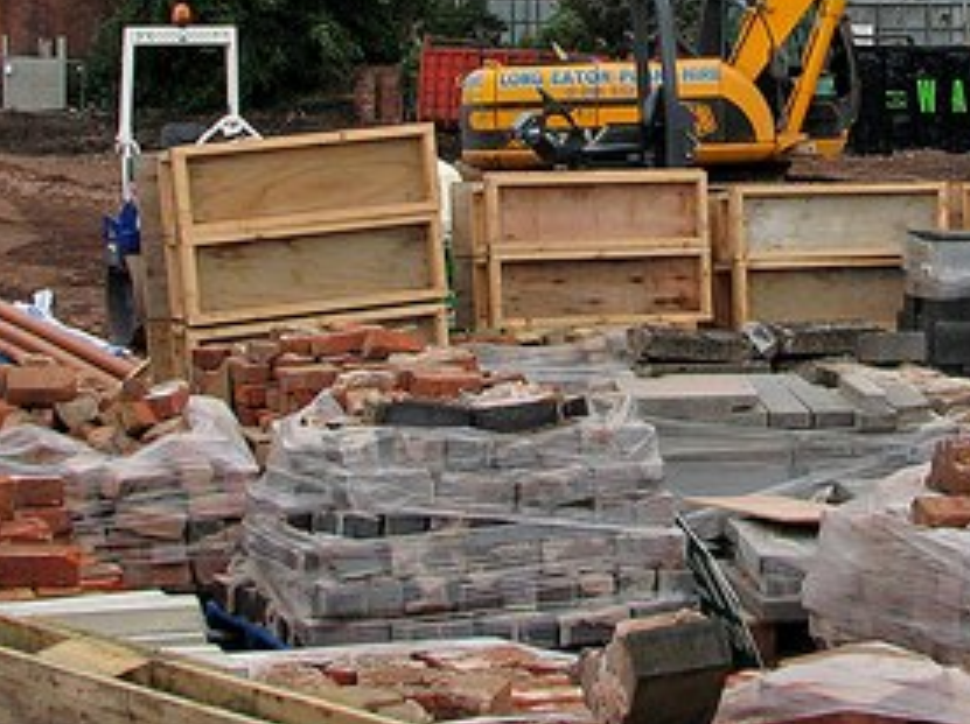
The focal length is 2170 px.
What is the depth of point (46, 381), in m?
8.773
